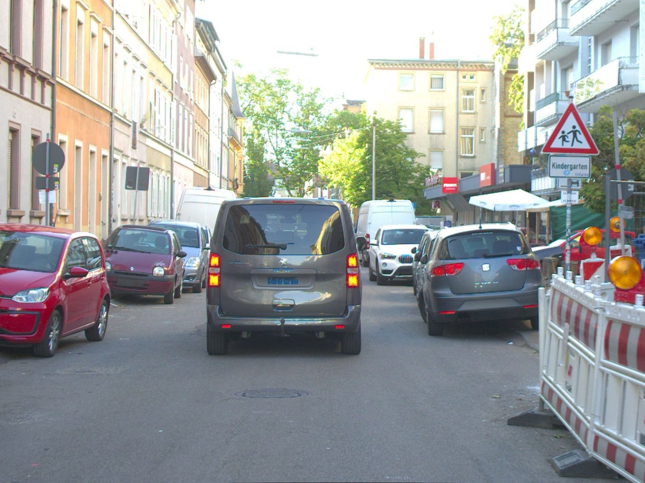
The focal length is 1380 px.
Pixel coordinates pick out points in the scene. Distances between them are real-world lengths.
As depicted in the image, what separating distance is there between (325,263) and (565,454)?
6.40 meters

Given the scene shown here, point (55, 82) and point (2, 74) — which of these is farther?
point (55, 82)

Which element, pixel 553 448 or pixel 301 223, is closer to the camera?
pixel 553 448

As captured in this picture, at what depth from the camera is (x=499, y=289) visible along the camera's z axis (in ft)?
63.2

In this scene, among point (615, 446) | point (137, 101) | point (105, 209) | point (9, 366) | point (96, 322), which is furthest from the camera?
point (137, 101)

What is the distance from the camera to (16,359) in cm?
1604

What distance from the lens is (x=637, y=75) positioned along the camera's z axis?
41.8 metres

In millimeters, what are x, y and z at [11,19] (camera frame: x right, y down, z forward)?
(-6354, -4513, 28286)

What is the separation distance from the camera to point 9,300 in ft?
52.1

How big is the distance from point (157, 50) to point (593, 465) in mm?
46946

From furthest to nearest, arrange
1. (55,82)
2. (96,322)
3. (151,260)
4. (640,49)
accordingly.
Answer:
(640,49), (55,82), (151,260), (96,322)

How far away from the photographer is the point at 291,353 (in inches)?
670

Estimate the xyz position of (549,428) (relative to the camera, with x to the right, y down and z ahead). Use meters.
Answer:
(1.77, 1.45, 10.74)

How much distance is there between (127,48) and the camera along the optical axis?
1783 inches

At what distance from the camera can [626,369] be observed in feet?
27.3

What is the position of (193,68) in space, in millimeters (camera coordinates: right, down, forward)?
(-6501, -8660, 69513)

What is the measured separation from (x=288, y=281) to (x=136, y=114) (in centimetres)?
3361

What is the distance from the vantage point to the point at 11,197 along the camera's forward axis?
28556 millimetres

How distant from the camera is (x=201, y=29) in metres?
73.4

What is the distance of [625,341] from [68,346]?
9321 mm

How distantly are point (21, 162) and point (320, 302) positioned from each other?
15610mm

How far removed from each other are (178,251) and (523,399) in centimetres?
1597

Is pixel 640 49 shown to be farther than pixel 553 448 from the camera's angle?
Yes
